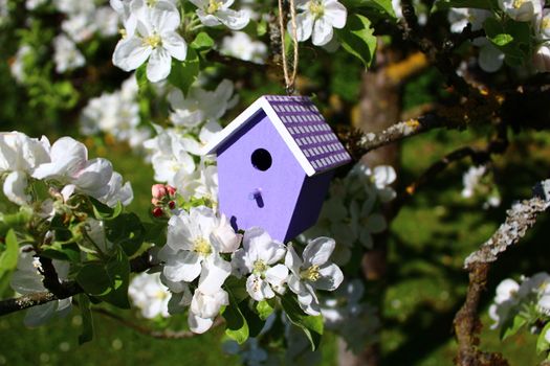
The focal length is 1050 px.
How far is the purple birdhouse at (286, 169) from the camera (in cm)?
61.2
